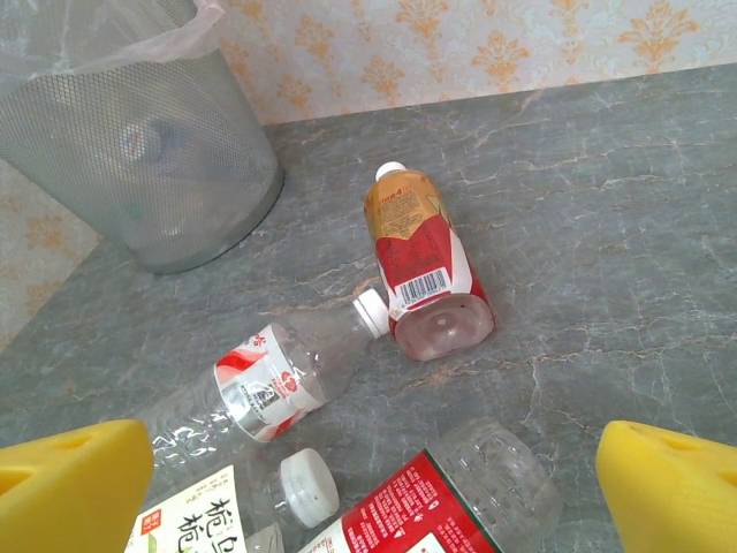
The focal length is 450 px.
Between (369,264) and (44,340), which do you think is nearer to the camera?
(369,264)

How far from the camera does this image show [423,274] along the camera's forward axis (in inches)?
11.01

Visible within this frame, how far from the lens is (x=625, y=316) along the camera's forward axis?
11.14 inches

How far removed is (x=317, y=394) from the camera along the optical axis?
0.960 feet

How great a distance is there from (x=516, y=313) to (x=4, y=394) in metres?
0.531

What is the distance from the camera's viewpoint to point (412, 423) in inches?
11.41

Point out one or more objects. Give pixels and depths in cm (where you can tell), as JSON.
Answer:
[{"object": "red-white band", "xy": [271, 375]}, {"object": "red label", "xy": [420, 259], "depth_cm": 28.9}]

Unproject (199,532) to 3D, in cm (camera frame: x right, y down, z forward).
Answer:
(-9.4, 14.1, 24.2)

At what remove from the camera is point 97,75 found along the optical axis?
0.335 metres

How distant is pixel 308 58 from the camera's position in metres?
0.567

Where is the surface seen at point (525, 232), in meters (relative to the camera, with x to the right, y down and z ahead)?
(0.121, -0.032, 0.357)

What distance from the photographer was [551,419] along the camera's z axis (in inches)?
10.23

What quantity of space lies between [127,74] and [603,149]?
394 millimetres

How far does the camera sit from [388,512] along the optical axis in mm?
205

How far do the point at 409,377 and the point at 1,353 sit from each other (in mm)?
519

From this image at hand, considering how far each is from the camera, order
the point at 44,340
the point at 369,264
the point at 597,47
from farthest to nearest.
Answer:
1. the point at 44,340
2. the point at 597,47
3. the point at 369,264

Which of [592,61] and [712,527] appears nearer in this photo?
[712,527]

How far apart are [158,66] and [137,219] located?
0.497 feet
